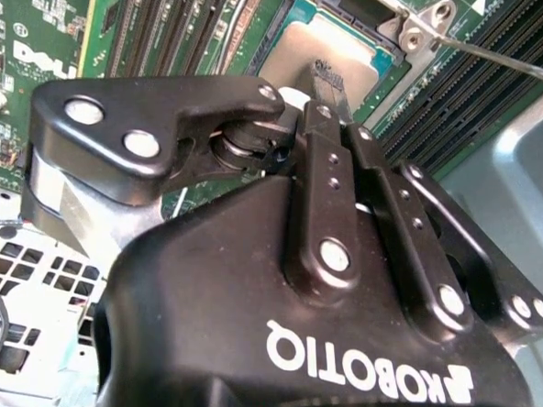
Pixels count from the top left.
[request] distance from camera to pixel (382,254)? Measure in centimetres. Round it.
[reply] The camera is 8cm from pixel (382,254).
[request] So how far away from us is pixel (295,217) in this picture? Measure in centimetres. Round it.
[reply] Roughly 7cm.
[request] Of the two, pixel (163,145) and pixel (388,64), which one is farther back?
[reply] Farther: pixel (388,64)
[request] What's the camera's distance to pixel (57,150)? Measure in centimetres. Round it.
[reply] The camera is 7cm from pixel (57,150).
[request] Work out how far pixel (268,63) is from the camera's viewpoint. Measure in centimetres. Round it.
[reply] It's roughly 14cm from the lens.
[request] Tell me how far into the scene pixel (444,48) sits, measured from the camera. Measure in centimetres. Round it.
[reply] Estimated at 14cm.
